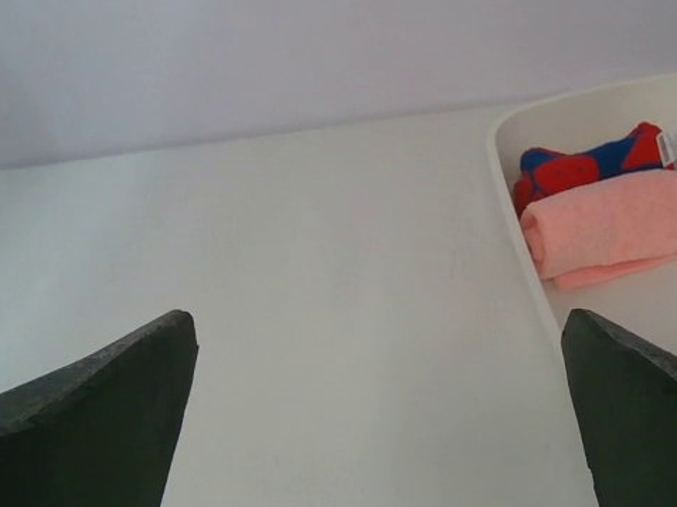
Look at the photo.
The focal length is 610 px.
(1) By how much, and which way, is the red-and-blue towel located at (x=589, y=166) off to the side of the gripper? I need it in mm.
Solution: About 183 mm to the right.
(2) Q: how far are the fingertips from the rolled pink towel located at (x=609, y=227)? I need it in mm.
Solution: The gap is 383 mm.
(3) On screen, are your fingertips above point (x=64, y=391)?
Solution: Yes.
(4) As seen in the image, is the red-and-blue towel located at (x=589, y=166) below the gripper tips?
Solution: No.
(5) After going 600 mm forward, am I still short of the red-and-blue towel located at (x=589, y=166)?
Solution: No.
